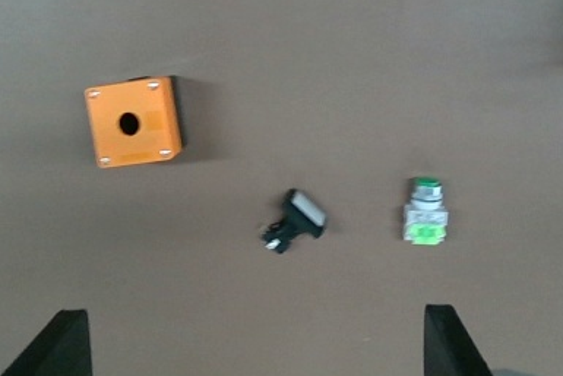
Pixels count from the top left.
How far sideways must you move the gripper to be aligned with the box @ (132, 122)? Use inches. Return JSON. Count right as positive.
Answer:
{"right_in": -5.7}
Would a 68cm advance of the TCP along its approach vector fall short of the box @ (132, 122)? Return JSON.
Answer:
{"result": false}
